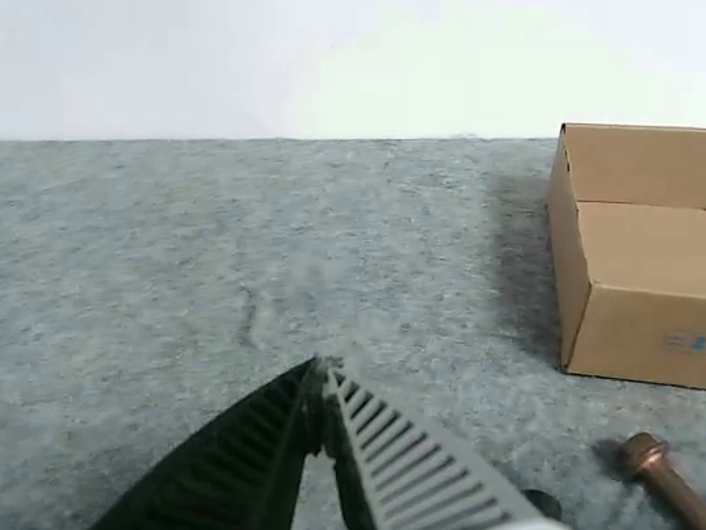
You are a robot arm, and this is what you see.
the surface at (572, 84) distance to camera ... 42.1 cm.
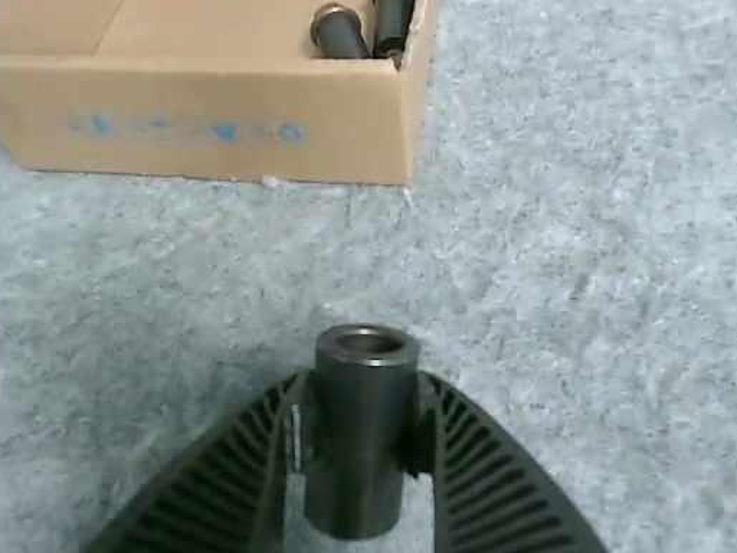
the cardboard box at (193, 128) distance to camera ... 21.8 cm.
